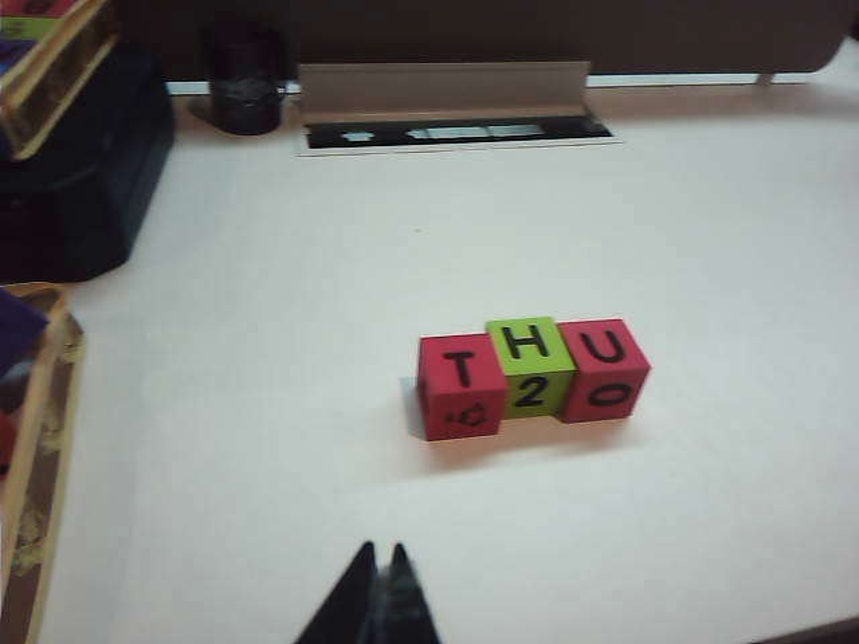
- If this photo were flipped horizontally, left to right, would the red block seen at (461, 376) be on the right or left side of the pinkish-red block seen at (612, 368)?
- right
- Copying the photo's arrangement of the pinkish-red block seen at (612, 368) and the red block seen at (461, 376) onto a shelf, which side would the red block seen at (461, 376) occupy, right or left?
- left
